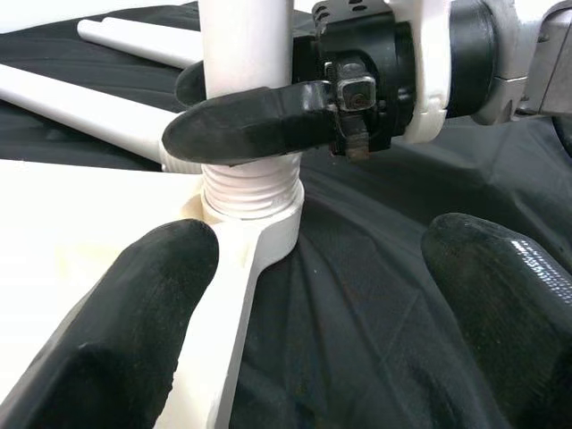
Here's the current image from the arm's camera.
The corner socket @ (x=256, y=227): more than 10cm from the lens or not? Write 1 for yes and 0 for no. 1
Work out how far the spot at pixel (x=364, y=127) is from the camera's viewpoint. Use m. ~0.143m
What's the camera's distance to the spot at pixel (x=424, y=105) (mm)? ~139mm
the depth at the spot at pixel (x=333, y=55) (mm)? ~140mm
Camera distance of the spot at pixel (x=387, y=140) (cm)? ~15.8cm
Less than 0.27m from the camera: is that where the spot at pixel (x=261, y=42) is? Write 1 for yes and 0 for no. 1
